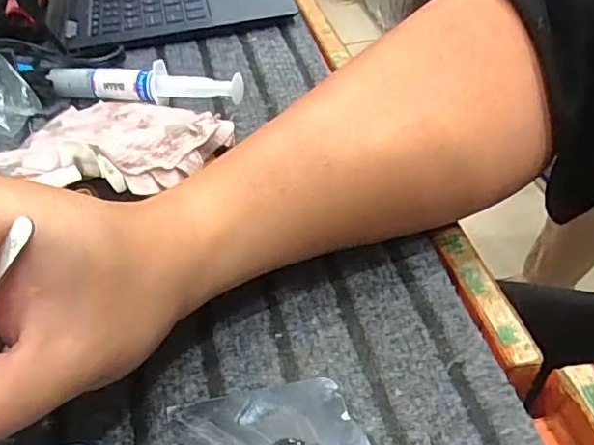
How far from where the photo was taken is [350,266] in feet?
0.990

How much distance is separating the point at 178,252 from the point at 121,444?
0.286ft

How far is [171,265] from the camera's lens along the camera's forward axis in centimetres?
21.6

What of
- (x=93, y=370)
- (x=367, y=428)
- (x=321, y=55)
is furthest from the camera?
(x=321, y=55)

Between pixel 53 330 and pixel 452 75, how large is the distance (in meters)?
0.213

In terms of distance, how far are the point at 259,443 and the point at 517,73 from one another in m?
0.210

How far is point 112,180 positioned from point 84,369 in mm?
126

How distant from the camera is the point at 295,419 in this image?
23.2 cm

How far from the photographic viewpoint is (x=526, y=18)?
11.86 inches

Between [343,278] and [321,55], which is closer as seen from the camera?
[343,278]

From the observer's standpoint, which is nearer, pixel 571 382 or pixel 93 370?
pixel 93 370

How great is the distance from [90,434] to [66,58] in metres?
0.355

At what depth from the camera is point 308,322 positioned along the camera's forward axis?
274 millimetres

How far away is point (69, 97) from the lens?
43.4cm

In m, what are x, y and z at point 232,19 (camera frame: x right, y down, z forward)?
(-0.058, -0.170, 0.512)

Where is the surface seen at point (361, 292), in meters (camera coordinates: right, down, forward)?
(0.032, 0.036, 0.290)

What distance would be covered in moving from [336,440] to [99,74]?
1.049 feet

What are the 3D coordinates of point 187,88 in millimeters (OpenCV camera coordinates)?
(-78, -92, 407)

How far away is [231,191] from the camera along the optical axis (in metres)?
0.249

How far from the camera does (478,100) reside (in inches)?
11.18

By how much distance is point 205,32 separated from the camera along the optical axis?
0.506 metres

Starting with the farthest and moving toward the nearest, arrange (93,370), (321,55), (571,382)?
(321,55)
(571,382)
(93,370)

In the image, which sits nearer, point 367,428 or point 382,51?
point 367,428
